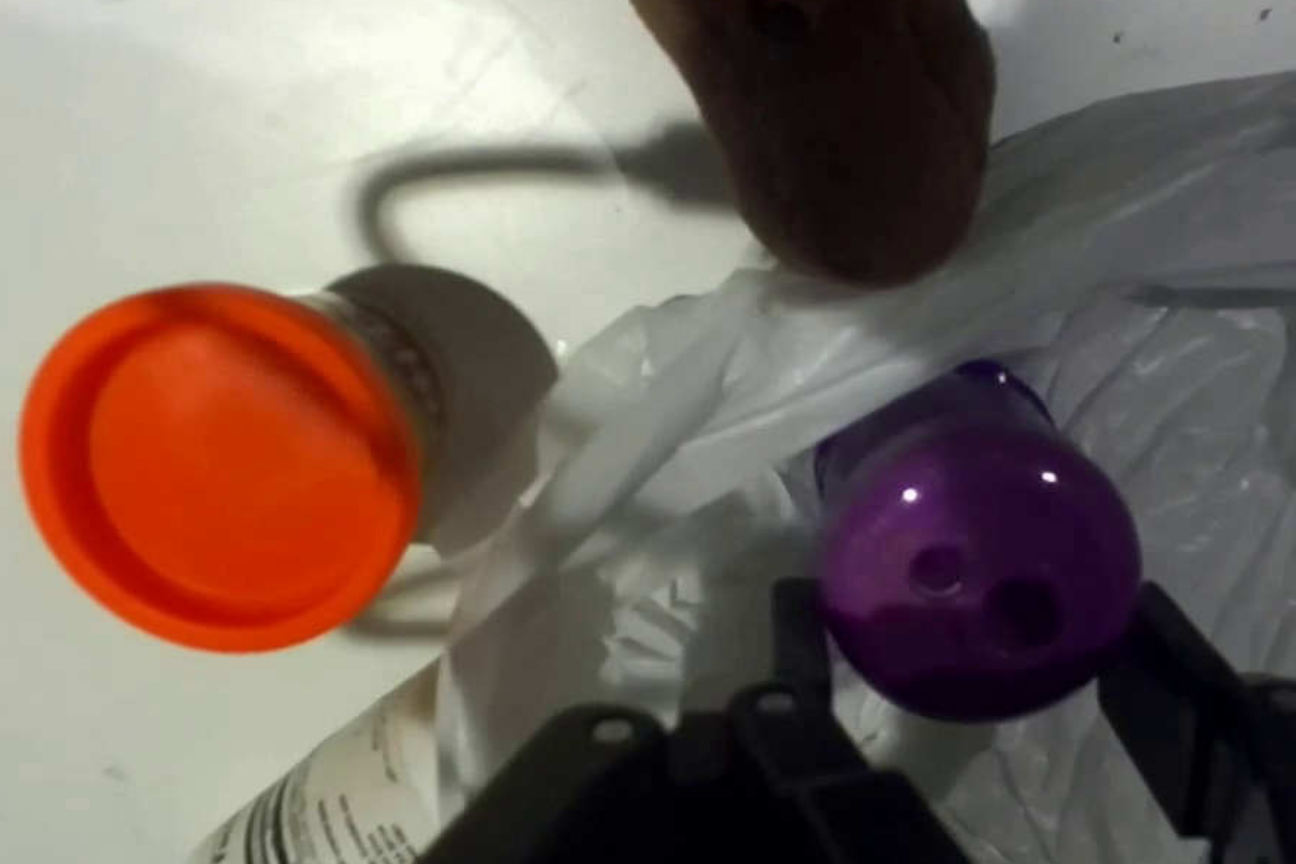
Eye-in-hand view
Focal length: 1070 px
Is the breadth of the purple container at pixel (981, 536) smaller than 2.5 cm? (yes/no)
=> no
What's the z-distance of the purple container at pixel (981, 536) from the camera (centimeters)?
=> 14.6 cm
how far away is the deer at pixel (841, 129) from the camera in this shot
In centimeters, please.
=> 13.9 cm
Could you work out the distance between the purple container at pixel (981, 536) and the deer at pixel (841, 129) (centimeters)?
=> 5.7 cm
